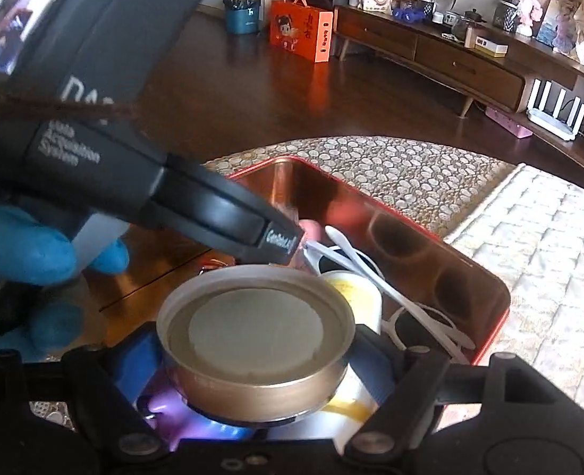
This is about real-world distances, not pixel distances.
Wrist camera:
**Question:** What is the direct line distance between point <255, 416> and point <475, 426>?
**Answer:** Around 7 cm.

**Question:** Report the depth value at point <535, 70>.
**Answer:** The camera is 137 cm from point <535, 70>.

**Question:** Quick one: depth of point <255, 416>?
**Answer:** The camera is 11 cm from point <255, 416>.

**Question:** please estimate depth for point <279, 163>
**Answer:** About 27 cm.

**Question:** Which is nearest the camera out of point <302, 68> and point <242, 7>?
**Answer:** Going with point <302, 68>.

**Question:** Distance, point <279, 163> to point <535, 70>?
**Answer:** Roughly 168 cm.

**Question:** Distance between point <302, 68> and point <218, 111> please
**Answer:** 68 cm or so.

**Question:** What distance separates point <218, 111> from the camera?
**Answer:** 160 cm or so.

